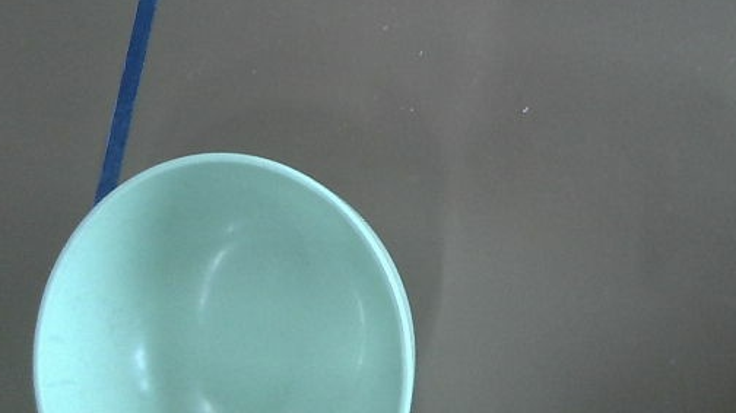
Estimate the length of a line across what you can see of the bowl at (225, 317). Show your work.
Real size ≈ 13.0 cm
Edge pixels: (41, 306), (408, 306)
Size in the image = 408 - 41 = 367 px
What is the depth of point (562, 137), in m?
0.26
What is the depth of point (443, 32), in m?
0.27
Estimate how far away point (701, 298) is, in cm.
24.2
